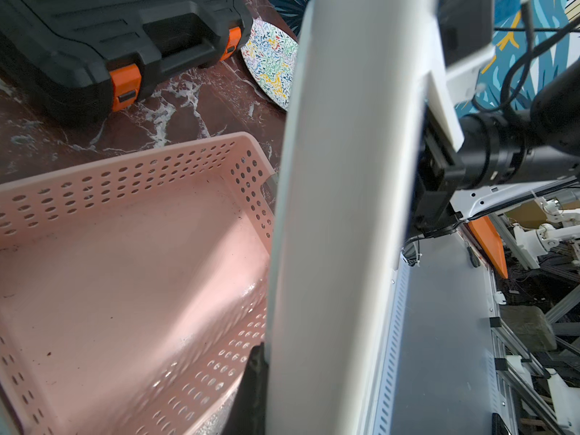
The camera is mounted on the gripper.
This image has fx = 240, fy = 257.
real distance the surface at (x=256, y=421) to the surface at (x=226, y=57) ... 51.9 cm
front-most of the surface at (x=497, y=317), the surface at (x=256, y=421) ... the surface at (x=256, y=421)
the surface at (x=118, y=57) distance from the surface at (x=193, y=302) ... 26.6 cm
